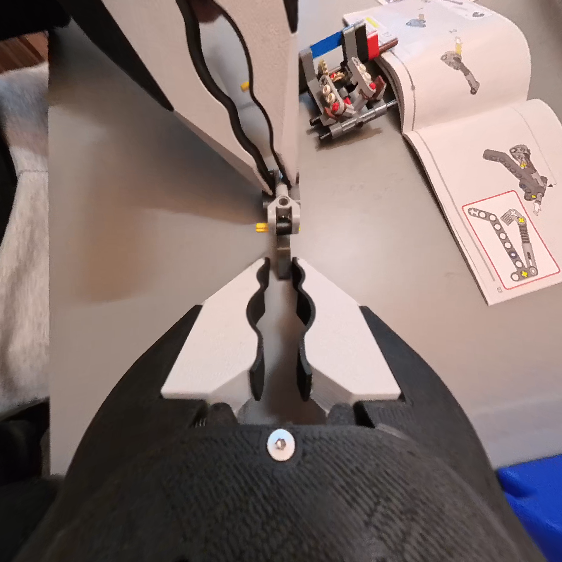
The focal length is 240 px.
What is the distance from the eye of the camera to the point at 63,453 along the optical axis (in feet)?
0.433

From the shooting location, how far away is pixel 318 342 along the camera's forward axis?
7.8cm

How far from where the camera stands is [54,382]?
0.140 meters

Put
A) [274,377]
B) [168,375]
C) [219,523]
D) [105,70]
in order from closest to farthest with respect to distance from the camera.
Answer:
[219,523] → [168,375] → [274,377] → [105,70]

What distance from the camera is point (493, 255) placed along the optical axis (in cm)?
15.4

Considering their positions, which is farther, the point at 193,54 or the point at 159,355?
the point at 193,54

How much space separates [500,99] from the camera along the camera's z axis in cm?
17.9

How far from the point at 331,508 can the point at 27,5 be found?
13.47 inches

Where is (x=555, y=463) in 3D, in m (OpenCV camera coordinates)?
(0.141, 0.094, 0.121)

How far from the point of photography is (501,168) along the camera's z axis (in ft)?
0.547

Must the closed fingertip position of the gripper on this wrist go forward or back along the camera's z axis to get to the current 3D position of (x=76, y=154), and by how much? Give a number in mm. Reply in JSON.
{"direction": "forward", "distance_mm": 24}

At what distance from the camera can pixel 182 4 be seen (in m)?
0.089

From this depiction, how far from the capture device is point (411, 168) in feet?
0.565

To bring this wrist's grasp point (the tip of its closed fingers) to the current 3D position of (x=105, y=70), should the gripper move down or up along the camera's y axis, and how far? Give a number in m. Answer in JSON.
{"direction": "up", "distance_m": 0.161}

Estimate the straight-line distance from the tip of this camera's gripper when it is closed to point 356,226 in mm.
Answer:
58

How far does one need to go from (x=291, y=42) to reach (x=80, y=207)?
169 mm

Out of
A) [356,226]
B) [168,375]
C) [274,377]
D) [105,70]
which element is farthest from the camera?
[105,70]

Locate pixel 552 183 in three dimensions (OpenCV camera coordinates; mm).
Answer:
(189, -68, 164)

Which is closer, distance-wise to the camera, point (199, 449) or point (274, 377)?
point (199, 449)

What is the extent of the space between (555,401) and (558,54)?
0.890ft

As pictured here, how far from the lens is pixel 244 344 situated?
3.04 inches

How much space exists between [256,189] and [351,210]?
7.0 centimetres

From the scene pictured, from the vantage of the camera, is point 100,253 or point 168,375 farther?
point 100,253

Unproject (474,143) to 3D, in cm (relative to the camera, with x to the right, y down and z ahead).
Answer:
(14.0, -9.9, 17.0)

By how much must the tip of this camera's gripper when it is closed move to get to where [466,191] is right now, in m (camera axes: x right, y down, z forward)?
(0.129, -0.047, 0.011)

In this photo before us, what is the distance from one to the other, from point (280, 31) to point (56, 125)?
197mm

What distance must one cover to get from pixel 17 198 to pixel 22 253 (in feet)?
0.177
